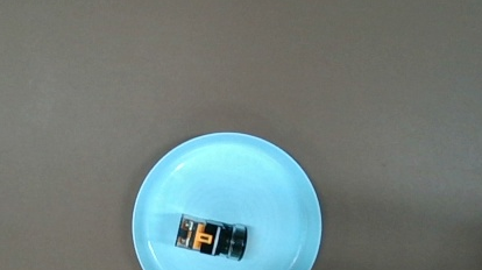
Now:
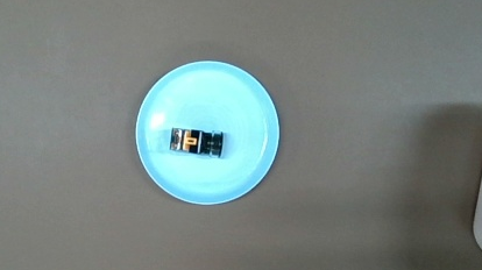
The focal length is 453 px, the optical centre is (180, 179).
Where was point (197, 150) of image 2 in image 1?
[211, 251]
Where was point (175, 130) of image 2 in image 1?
[185, 221]
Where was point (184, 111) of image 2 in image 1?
[198, 191]
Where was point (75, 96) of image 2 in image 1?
[58, 155]
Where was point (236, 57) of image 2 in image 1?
[274, 129]
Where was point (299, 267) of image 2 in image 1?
out of view
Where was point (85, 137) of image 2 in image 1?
[66, 211]
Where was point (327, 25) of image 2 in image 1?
[397, 100]
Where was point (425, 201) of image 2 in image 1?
out of view
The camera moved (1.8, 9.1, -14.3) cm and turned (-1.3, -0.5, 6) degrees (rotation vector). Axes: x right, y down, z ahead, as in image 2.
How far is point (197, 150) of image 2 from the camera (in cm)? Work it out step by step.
Same point in image 1: (211, 251)
Lens distortion: small
Without the rotation = (211, 251) rotated by (1.3, 0.5, -6) degrees = (222, 237)
Disparity in y = 237 - 150 = 87 px
Pixels from centre = 237 - 179 = 58 px
Depth = (focal length * move down - pixels from centre * move ahead) / disparity = (453 * 9.1 - 58 * (-14.3)) / 87 = (4122.3 - (-829.4)) / 87 = 4951.7 / 87 = 56.9 cm
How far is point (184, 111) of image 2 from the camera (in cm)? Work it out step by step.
Same point in image 1: (198, 191)
Lens distortion: small
Without the rotation = (198, 191) rotated by (1.3, 0.5, -6) degrees = (203, 179)
Disparity in y = 179 - 111 = 68 px
Pixels from centre = 179 - 179 = 0 px
Depth = (focal length * move down - pixels from centre * move ahead) / disparity = (453 * 9.1 - 0 * (-14.3)) / 68 = (4122.3 - 0) / 68 = 4122.3 / 68 = 60.6 cm
